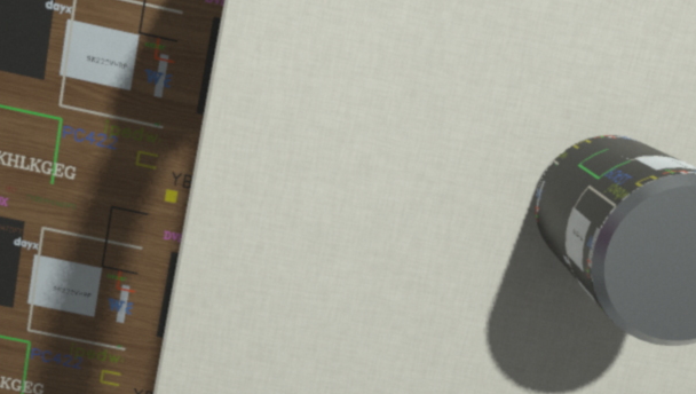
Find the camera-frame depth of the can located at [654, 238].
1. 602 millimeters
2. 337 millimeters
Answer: 2
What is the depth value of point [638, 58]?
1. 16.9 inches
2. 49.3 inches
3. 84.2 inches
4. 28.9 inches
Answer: 1
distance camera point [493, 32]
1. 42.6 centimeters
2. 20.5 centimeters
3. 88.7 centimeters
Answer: 1
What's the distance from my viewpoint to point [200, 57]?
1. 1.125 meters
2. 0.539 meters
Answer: 1
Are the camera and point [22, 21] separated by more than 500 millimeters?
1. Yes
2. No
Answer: 1
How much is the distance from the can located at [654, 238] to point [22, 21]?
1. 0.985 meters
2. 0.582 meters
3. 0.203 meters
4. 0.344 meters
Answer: 1
